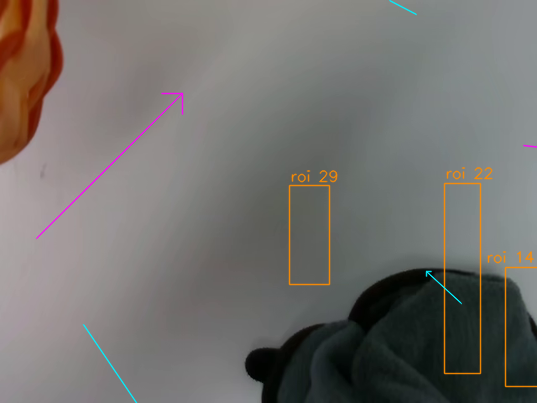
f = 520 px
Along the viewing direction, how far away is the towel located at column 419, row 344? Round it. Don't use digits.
twenty-one centimetres

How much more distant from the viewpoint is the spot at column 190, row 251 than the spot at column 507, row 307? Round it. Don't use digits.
four centimetres

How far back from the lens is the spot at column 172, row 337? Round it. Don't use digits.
twenty-seven centimetres

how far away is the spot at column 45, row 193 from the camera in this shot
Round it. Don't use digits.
twenty-seven centimetres

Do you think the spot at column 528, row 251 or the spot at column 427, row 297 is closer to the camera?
the spot at column 427, row 297

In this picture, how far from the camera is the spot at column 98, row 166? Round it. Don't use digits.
twenty-eight centimetres

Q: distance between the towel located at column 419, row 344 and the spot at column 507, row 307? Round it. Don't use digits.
five centimetres

